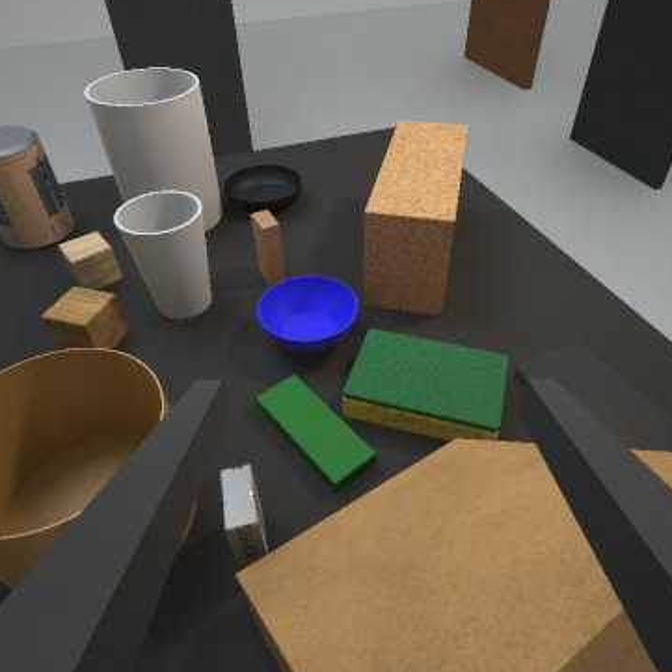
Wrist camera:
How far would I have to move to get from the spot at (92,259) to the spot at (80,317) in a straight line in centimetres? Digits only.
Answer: 9.7
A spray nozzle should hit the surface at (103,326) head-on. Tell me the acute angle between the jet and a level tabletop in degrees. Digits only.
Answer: 0
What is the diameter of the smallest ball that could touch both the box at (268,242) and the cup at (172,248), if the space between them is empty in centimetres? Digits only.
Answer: 4.8
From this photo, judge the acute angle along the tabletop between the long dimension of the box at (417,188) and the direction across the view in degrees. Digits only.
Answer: 77
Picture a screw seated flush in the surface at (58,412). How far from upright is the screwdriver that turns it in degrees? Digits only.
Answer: 90
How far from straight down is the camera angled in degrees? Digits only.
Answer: 46
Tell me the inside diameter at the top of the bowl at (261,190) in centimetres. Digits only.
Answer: 9.0
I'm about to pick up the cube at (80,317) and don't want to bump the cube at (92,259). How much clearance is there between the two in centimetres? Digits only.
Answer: 4.3
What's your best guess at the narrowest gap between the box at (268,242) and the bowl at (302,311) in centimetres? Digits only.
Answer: 4.2
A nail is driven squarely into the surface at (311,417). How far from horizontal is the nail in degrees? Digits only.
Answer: 90
